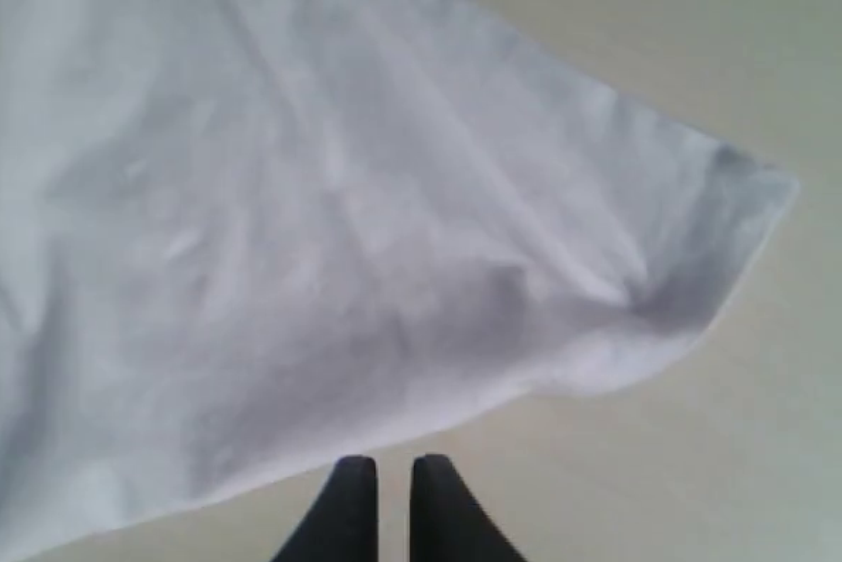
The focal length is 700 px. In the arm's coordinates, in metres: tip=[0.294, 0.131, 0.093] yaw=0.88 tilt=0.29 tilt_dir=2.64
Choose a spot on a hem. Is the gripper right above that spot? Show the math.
Hem: pixel (365, 427)
Going straight down, the gripper lands at: (405, 392)
Offset right in the picture ≈ -0.012 m
Offset up in the picture ≈ -0.012 m
Picture right, in the arm's axes = (cos(yaw), sin(yaw)) = (cos(0.88), sin(0.88)) = (0.637, 0.771)
Picture up, in the arm's axes = (-sin(yaw), cos(yaw)) = (-0.771, 0.637)
Move = offset right · picture right + offset up · picture up = -0.012 · (0.637, 0.771) + (-0.012) · (-0.771, 0.637) = (0.002, -0.017) m
Target = tip + move = (0.294, 0.131) + (0.002, -0.017) = (0.296, 0.114) m
Length of the move = √(0.002² + (-0.017)²) = 0.017 m
Lined up (within 0.02 m)? 0.017 < 0.02, so yes
